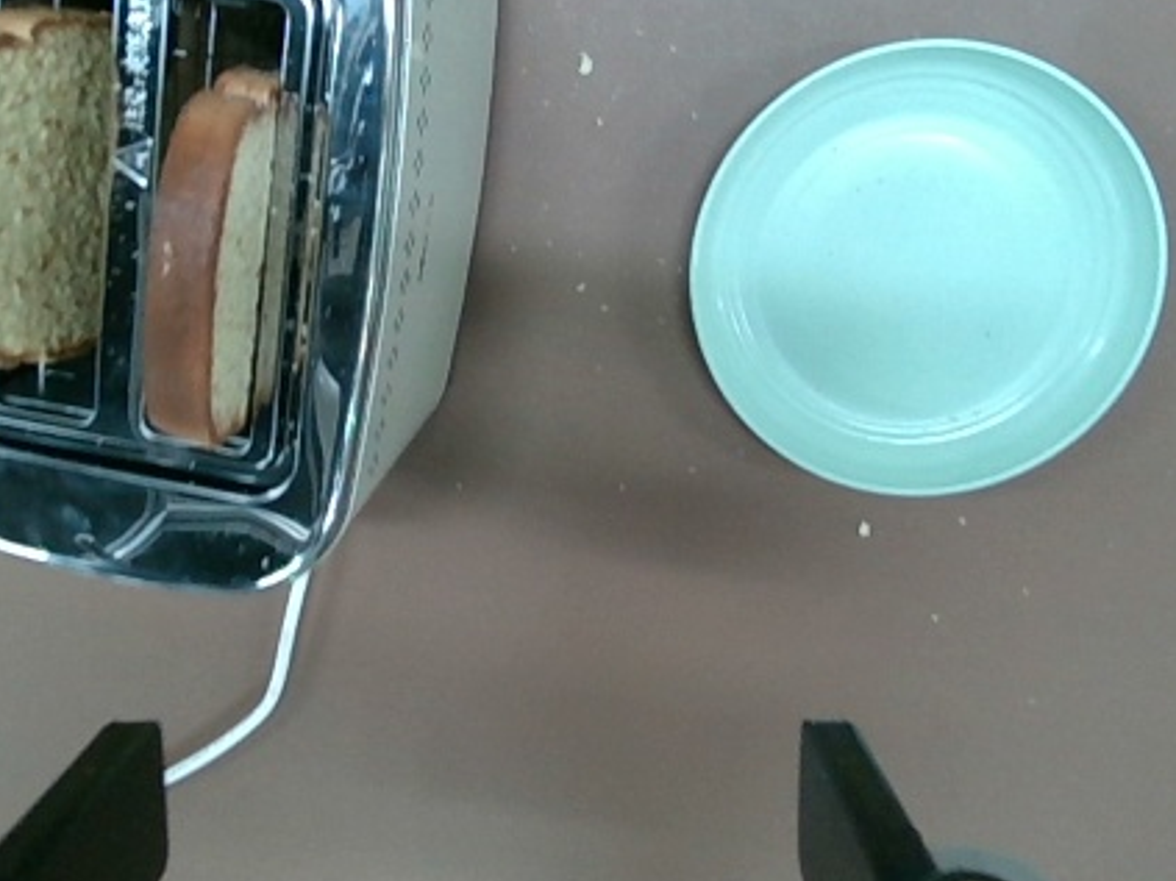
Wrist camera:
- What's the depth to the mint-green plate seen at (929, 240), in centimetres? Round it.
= 48
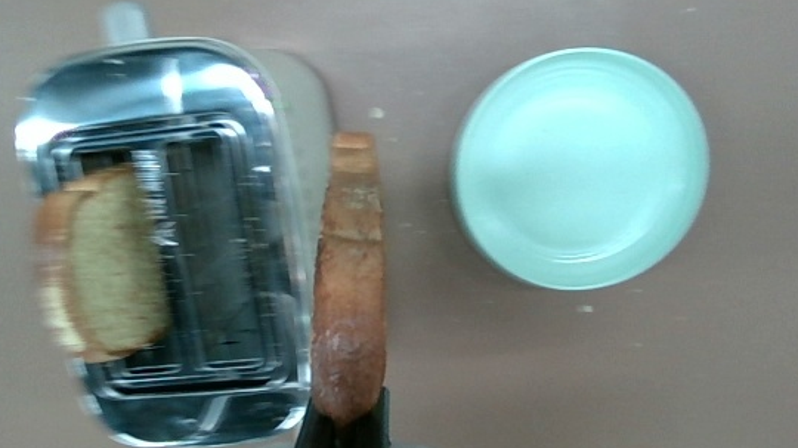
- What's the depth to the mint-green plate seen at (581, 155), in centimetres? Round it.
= 48
